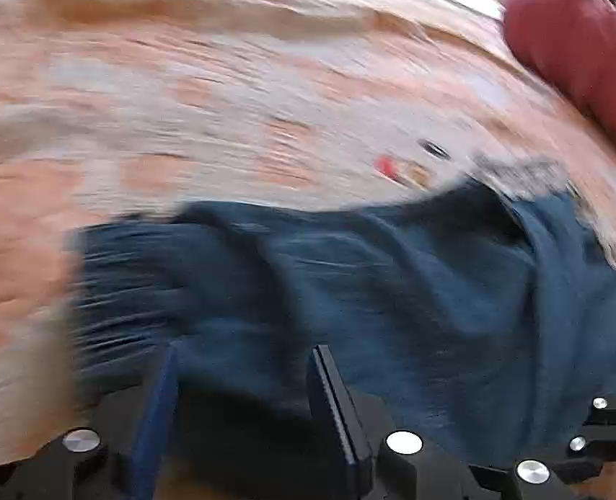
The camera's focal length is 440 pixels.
Depth reading at the spot at (x=95, y=431)?
About 7.4 cm
How far away does the spot at (x=1, y=266) sit from the point where this was shot?
About 19.0 cm
Give the range difference of the spot at (x=435, y=358) relative to the spot at (x=71, y=387).
About 6.3 cm
i need the depth for the spot at (x=262, y=467)
About 14.2 cm
Can you tell me which is farther away, the spot at (x=461, y=231) or the spot at (x=573, y=365)?
The spot at (x=461, y=231)
